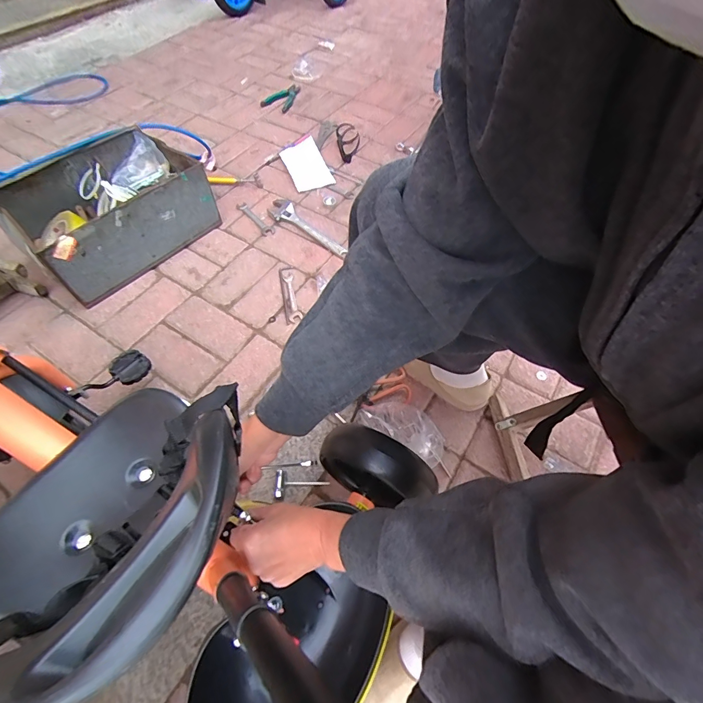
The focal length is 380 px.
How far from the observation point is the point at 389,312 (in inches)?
13.83

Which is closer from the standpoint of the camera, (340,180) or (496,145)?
(496,145)

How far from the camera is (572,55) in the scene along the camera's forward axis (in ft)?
0.54

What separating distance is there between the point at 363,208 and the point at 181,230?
0.67 meters

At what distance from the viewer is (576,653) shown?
0.20 meters

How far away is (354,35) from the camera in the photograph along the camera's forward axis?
5.218ft

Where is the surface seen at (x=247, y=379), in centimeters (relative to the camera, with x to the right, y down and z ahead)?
(-21.0, 5.6, 76.5)

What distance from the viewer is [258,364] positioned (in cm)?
78.6

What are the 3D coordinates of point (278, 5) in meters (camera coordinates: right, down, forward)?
(-0.309, -1.458, 1.595)

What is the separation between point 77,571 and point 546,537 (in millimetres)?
372

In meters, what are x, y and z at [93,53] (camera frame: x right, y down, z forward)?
(-0.916, -1.057, 1.345)

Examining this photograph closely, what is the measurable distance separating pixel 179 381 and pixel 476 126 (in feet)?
2.32

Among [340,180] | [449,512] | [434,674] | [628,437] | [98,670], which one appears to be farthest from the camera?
[340,180]

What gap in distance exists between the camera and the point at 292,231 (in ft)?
3.28

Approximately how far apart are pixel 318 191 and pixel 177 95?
0.67m

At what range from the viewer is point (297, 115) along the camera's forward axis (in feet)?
4.20

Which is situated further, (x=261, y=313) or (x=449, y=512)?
(x=261, y=313)

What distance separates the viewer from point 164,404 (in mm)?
396

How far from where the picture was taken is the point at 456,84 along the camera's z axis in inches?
9.07

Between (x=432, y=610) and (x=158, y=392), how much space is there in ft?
1.07

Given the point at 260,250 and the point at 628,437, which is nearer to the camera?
the point at 628,437

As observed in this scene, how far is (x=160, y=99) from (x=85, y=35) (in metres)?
0.48

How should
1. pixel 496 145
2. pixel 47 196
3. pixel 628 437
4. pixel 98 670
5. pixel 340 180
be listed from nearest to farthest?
pixel 98 670 < pixel 496 145 < pixel 628 437 < pixel 47 196 < pixel 340 180
